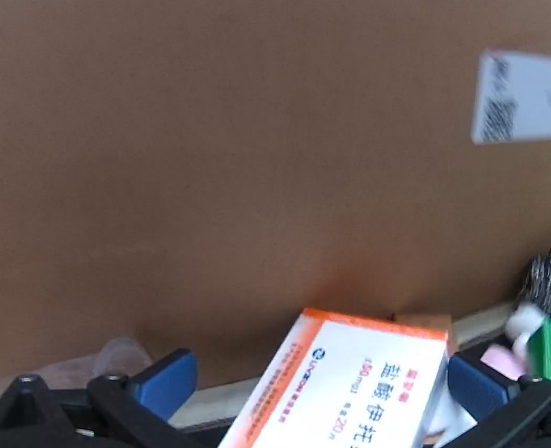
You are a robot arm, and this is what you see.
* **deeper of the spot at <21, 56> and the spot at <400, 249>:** spot at <400, 249>
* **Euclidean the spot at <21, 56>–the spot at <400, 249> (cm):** 20.8
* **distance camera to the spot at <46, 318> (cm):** 17.5
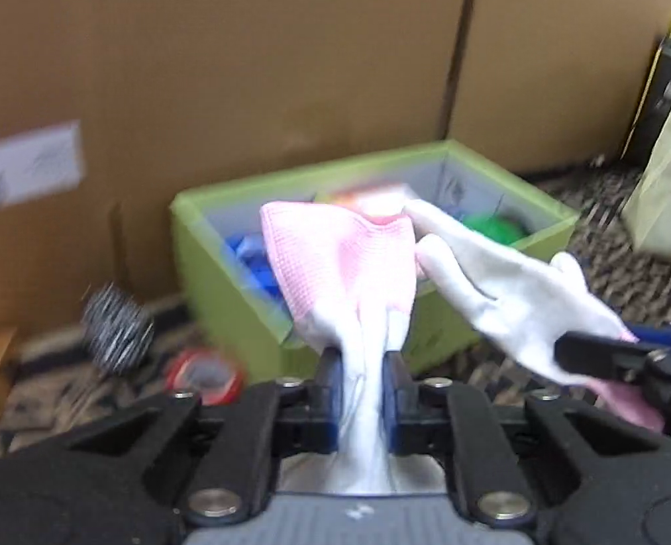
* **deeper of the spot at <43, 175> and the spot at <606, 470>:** spot at <43, 175>
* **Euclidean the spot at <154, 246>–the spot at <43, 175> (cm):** 11.6
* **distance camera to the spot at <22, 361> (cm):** 33.5
